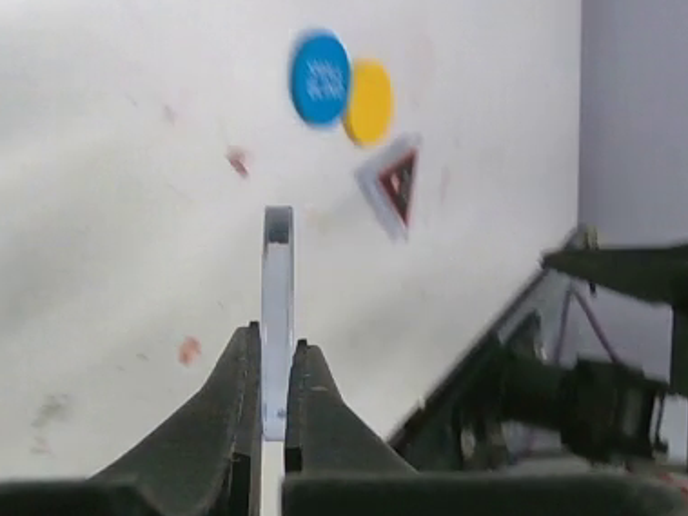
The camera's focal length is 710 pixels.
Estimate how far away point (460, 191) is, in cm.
55.7
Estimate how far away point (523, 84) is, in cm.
63.8
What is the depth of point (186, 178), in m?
0.315
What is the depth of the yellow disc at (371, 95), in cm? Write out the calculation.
Physical size ~ 5.1 cm
Edge pixels: (363, 145), (377, 62)
Size in the image = sqrt((377 - 363)**2 + (145 - 62)**2) = 84 px
Depth = focal length * physical size / size in the image = 710 * 5.1 / 84 = 43.1 cm
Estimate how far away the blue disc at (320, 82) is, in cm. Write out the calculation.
Physical size ~ 4.7 cm
Edge pixels: (320, 33), (320, 124)
Size in the image = 124 - 33 = 91 px
Depth = focal length * physical size / size in the image = 710 * 4.7 / 91 = 36.7 cm
